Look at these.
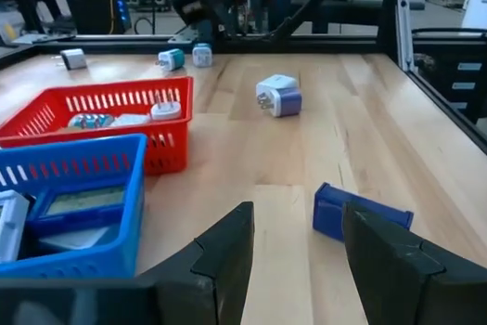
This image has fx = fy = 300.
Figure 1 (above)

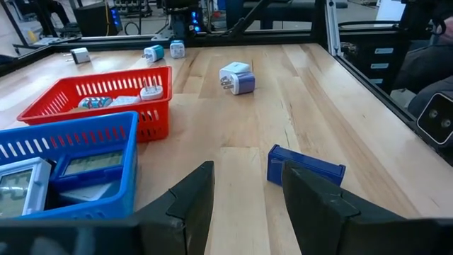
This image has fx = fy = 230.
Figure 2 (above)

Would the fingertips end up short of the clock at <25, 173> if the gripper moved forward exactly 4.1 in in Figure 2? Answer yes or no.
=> No.
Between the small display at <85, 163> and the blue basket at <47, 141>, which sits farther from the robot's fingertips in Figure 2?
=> blue basket
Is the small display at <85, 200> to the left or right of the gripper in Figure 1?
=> left
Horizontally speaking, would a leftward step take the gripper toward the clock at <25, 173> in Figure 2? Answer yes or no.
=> Yes.
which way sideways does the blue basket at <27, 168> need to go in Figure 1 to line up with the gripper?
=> right
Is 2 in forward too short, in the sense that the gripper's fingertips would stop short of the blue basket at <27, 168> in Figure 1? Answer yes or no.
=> Yes.
